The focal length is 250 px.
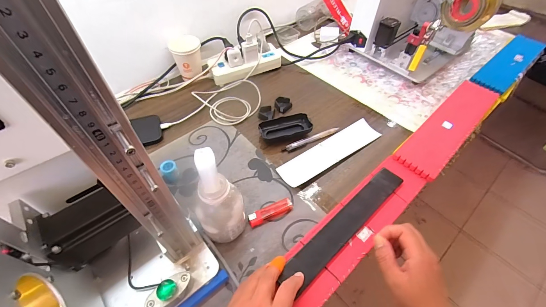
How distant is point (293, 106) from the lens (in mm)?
609

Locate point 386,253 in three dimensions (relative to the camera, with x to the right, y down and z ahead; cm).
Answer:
(15.3, 13.4, 34.1)

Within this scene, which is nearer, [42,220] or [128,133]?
[128,133]

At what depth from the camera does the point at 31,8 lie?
119 millimetres

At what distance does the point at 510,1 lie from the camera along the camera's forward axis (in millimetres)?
982

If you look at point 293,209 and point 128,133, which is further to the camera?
point 293,209

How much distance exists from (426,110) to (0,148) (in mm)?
730

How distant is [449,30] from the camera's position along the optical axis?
0.721 meters

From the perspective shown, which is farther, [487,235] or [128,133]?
[487,235]

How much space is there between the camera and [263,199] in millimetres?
454

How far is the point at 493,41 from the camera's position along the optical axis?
2.749 ft

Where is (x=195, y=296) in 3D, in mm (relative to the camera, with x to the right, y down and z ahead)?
(-106, 194, 344)

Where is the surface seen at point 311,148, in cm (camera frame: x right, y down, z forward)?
(7.8, -1.0, 51.8)

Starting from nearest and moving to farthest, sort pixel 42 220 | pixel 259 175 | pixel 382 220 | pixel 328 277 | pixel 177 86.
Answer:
pixel 42 220 → pixel 328 277 → pixel 382 220 → pixel 259 175 → pixel 177 86

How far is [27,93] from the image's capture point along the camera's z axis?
0.452ft

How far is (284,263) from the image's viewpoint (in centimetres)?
36.4

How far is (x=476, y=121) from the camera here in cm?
54.4

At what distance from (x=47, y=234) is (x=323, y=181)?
40.0cm

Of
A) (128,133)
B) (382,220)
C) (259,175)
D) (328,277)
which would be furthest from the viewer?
(259,175)

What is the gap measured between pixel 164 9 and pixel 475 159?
66.21 inches

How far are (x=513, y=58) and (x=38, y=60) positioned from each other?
1.002 m

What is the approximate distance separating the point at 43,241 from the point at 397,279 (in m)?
0.420

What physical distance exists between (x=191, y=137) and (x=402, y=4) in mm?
682
